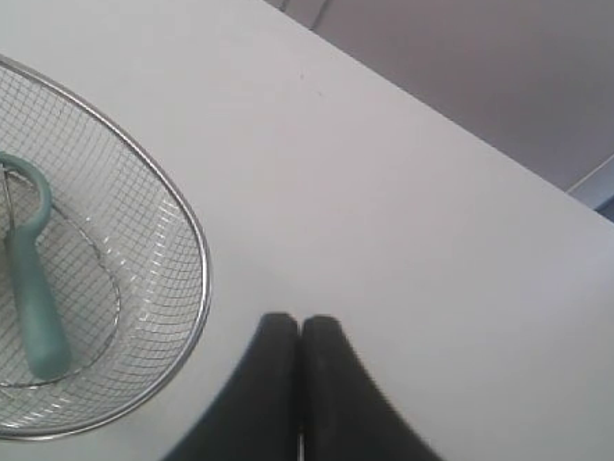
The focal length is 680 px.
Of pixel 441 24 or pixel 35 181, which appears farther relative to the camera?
pixel 441 24

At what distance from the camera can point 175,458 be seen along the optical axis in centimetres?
7.7

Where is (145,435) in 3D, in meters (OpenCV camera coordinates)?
(-0.101, 0.128, 0.439)

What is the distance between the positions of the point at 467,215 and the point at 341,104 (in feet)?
0.528

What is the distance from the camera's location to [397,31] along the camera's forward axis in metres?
1.147

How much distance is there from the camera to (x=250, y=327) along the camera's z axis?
50.4 cm

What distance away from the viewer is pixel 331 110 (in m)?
0.655

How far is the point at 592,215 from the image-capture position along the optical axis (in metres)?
0.709

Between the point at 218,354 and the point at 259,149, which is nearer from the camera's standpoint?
the point at 218,354

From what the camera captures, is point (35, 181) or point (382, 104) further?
point (382, 104)

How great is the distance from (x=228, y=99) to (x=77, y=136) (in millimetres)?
165

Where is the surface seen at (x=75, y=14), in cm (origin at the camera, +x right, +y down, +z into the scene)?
(-20.6, -19.3, 59.9)

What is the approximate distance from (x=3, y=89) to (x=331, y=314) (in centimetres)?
29.0

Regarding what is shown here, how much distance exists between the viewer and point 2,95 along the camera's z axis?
0.476m

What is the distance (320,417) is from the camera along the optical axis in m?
0.087

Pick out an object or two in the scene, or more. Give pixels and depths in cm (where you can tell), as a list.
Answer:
- peeler (32, 283): 44.7 cm
- wire-mesh basket (192, 256)

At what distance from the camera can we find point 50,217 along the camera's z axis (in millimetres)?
483

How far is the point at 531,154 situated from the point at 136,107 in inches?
34.49
